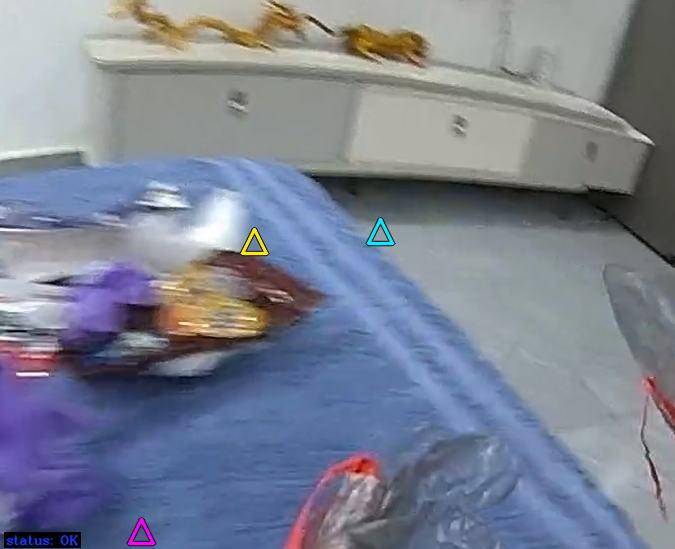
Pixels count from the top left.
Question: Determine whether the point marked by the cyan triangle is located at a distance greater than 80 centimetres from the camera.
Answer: yes

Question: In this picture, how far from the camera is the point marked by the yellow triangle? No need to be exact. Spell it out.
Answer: forty-one centimetres

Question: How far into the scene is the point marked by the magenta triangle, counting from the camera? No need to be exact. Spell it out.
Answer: twenty centimetres

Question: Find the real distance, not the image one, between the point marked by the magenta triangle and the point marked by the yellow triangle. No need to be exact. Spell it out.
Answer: twenty-three centimetres

